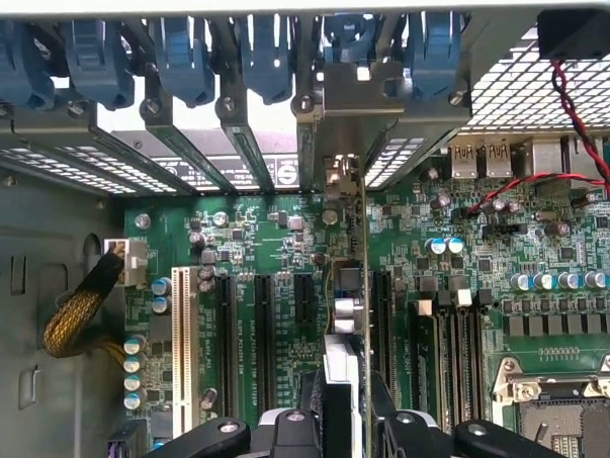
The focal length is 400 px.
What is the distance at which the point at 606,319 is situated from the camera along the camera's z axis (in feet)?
0.676

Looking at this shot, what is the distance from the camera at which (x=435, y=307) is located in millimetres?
197

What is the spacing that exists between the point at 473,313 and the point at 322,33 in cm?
16.3

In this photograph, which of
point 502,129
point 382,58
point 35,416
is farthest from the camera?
point 502,129

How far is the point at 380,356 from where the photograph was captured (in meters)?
0.207

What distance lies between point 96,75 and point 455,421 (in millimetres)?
216

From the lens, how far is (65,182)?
0.544 feet

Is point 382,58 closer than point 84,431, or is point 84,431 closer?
point 382,58

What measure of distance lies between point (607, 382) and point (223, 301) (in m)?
0.206

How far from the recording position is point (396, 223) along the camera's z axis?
0.216 m

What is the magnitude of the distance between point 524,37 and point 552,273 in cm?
15.2

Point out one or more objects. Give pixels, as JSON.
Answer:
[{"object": "graphics card", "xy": [344, 367]}]

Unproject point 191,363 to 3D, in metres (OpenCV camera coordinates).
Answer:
(-0.056, 0.067, 0.197)

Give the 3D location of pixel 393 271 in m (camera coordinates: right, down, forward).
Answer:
(0.047, 0.023, 0.214)

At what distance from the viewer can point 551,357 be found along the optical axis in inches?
8.24

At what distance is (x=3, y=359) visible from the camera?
13.8cm

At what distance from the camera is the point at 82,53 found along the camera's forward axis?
0.303 feet

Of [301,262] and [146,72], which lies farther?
[301,262]
